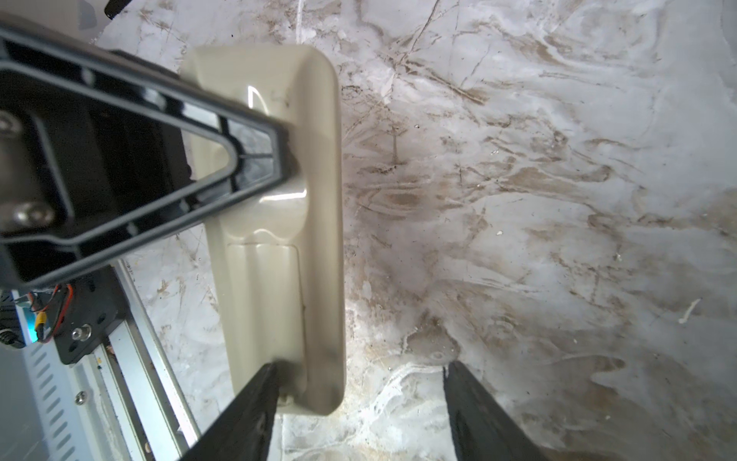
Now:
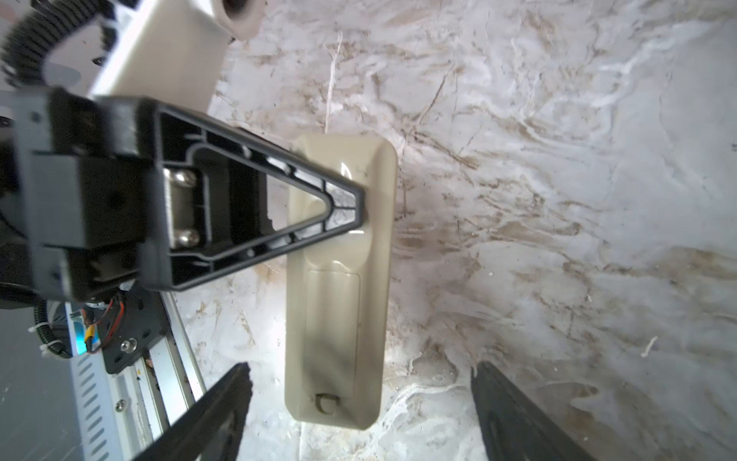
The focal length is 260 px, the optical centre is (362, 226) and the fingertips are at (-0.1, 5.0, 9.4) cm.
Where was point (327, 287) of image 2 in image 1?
[256, 265]
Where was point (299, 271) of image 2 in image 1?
[220, 245]
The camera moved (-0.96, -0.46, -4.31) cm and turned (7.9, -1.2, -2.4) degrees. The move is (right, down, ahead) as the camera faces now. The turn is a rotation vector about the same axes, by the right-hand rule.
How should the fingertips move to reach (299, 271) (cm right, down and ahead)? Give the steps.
Same point in image 1: (220, 245)
Lens distortion: small
With the camera's turn undone = (220, 245) rotated by (-7.9, 1.2, 2.4) degrees = (223, 275)
Disparity in x = 223 - 299 = -76 px
Pixels from centre = 223 - 362 = -139 px
Depth = (focal length * move right - pixels from centre * move ahead) / disparity = (260 * (-0.96) - (-139) * (-4.31)) / (-76) = (-249.6 - 599.09) / (-76) = -848.69 / (-76) = 11.2 cm
Right of the camera = (x - centre x) * depth / focal length = (299 - 362) * 11.2 / 260 = -2.7 cm
Down from the camera = (y - centre y) * depth / focal length = (271 - 226) * 11.2 / 260 = 1.9 cm
From the fingertips = (right, down, depth) - fingertips = (-2.7, 1.9, 11.2) - (-0.1, 5.0, 9.4) = (-2.6, -3.1, 1.8) cm
Would closing now pinch that exact spot? no
